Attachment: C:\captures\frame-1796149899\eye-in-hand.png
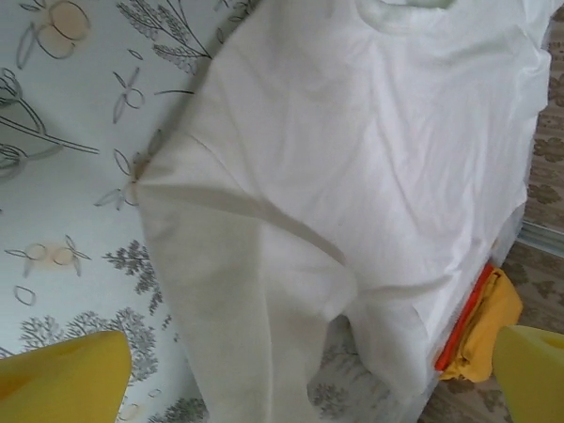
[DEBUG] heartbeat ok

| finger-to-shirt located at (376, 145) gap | 0.195 m. |
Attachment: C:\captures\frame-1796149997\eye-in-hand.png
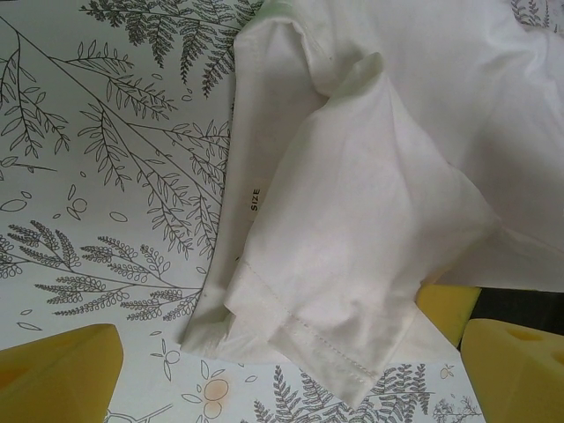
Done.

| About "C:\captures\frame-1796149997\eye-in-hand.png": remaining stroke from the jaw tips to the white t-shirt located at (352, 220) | 0.109 m. |
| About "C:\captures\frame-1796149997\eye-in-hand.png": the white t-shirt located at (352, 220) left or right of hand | Right. |
